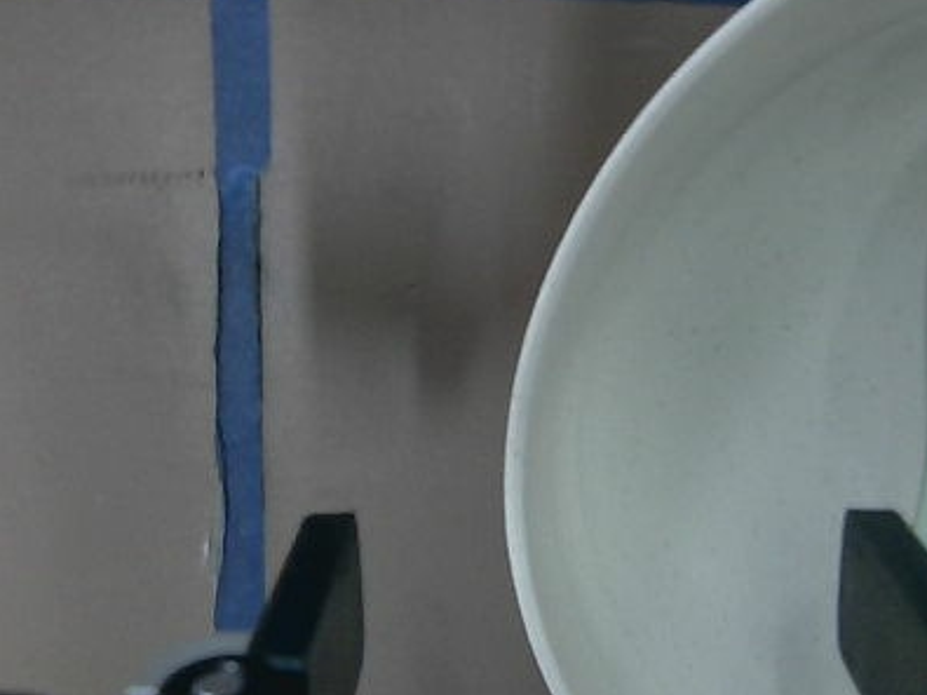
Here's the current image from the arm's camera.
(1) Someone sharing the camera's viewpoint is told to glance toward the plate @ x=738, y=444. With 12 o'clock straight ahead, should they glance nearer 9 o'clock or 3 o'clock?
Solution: 3 o'clock
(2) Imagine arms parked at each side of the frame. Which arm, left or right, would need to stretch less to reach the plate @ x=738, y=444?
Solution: right
